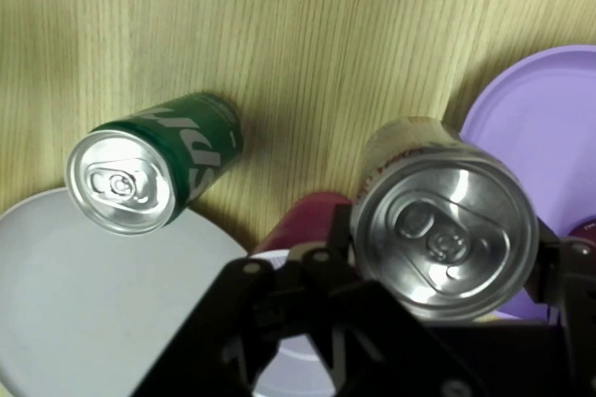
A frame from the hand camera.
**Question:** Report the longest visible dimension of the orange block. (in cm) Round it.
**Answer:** There isn't an orange block in this view.

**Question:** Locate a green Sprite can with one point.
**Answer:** 164,158

